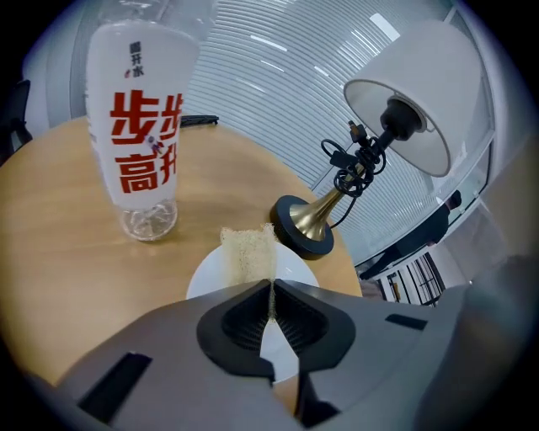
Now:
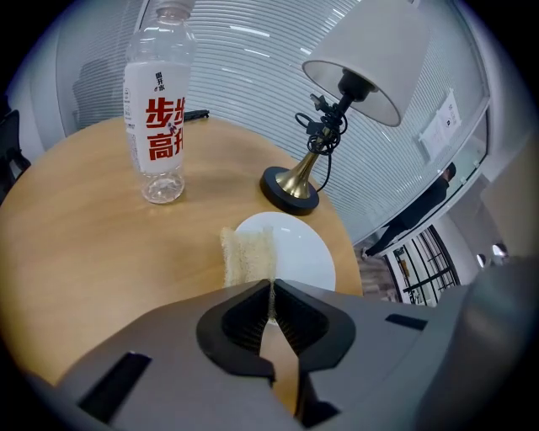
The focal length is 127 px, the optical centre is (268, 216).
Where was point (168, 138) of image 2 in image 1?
[150, 161]
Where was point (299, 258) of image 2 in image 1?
hidden
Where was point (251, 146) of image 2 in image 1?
[260, 165]
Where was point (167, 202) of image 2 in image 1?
[153, 239]
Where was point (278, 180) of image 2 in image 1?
[292, 214]
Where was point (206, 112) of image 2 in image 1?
[215, 118]
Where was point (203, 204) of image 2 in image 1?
[199, 246]
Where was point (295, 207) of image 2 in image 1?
[306, 251]
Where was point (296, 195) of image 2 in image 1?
[309, 236]
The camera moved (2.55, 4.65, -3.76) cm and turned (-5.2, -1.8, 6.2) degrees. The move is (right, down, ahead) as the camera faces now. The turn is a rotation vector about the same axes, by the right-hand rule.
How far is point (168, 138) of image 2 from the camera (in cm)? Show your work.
Same point in image 1: (150, 161)
Lens distortion: too large to triangulate
Depth ≈ 9.4 cm
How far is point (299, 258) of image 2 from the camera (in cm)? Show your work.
Same point in image 1: hidden, so can't triangulate
Depth ≈ 17.2 cm
